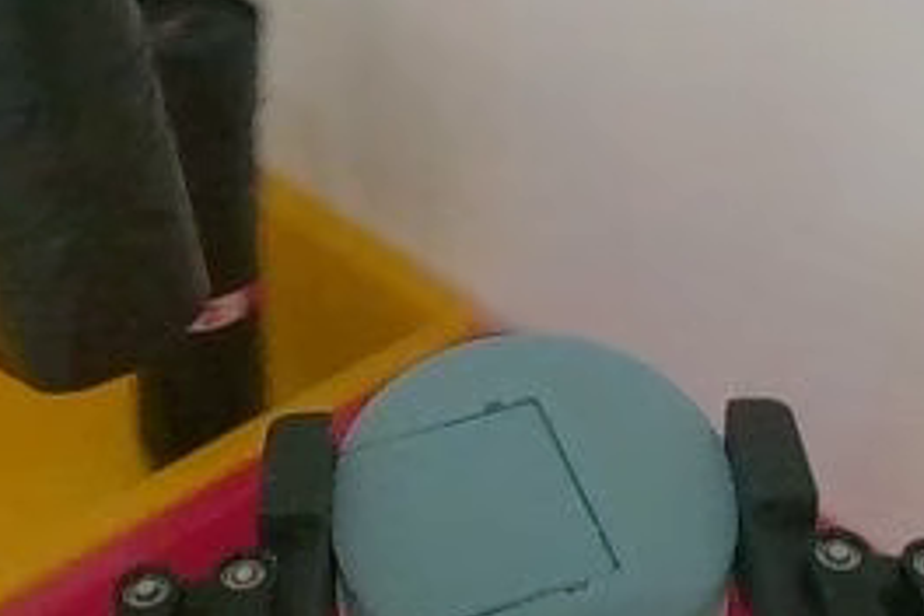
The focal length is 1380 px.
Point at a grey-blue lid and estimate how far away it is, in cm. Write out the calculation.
Position in the image: (526, 523)
Edges: (337, 550), (736, 530)
Apparent size = √((736 - 337)² + (550 - 530)²) = 400 px
Actual size ≈ 4.6 cm
Distance = focal length · actual size / apparent size = 1380 · 4.6 / 400 = 15.9 cm
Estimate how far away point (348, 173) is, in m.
0.475
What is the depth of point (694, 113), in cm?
36.0
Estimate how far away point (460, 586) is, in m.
0.153
